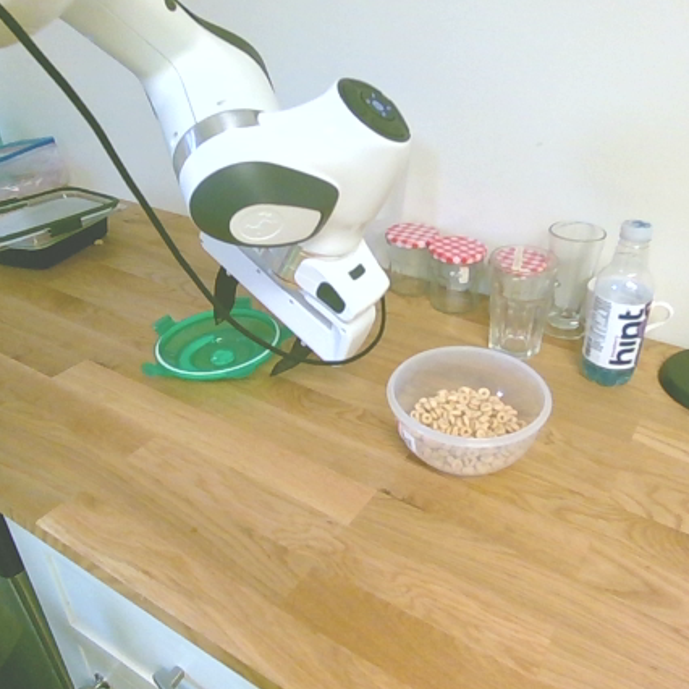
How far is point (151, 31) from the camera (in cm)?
43.4
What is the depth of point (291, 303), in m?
0.61
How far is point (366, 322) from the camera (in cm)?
59.7
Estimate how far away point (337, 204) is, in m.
0.48
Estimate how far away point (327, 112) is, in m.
0.45
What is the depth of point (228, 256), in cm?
63.2
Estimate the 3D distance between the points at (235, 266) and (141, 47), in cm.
23.7
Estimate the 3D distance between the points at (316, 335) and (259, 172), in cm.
22.1
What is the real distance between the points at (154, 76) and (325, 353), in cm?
28.7
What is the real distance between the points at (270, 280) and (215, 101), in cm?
20.2
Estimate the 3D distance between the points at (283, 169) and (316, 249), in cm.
10.6
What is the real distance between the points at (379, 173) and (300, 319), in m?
0.20
